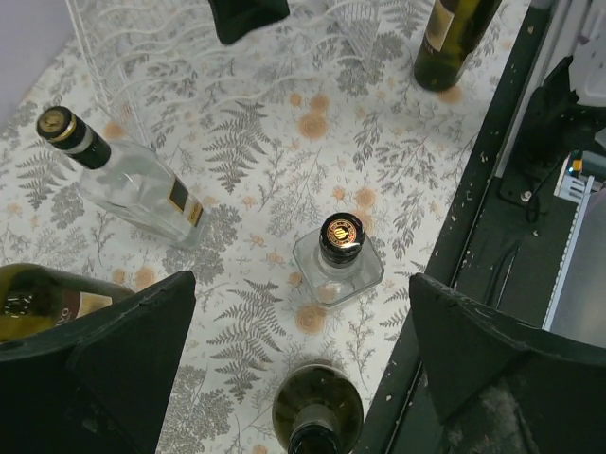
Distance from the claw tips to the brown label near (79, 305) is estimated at 313 millimeters.
